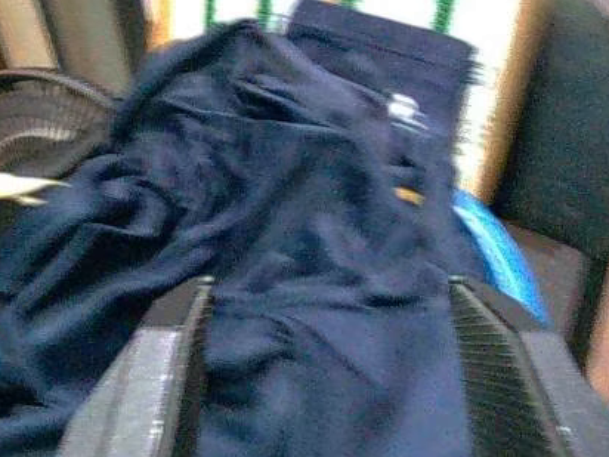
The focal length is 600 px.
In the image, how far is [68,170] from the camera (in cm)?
34.6

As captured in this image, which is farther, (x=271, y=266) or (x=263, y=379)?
(x=271, y=266)

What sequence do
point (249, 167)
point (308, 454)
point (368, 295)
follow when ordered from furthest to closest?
point (249, 167) → point (368, 295) → point (308, 454)

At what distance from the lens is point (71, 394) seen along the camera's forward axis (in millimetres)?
239

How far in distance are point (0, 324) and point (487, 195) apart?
282 mm

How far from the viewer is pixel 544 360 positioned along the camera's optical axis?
3.34 inches

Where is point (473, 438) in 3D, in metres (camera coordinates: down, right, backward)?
(0.036, 0.029, -0.106)

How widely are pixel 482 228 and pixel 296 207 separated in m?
0.094

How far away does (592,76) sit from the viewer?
1.390 ft

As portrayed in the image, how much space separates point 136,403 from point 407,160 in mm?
254

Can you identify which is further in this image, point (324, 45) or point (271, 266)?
point (324, 45)

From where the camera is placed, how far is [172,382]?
0.079m

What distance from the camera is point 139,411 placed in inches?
2.94

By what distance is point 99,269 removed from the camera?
260 mm

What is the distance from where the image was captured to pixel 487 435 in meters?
0.097

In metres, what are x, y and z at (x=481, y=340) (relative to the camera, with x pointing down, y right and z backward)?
(0.018, 0.029, -0.099)

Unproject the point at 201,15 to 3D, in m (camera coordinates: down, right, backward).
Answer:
(-0.142, -0.069, -0.391)

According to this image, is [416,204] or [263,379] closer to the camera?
[263,379]

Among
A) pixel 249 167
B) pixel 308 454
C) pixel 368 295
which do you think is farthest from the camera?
pixel 249 167

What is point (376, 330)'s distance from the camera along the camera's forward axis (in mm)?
225

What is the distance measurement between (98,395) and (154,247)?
0.210 meters

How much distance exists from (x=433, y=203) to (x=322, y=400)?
13.9 centimetres

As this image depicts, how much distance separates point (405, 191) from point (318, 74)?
8.9 centimetres
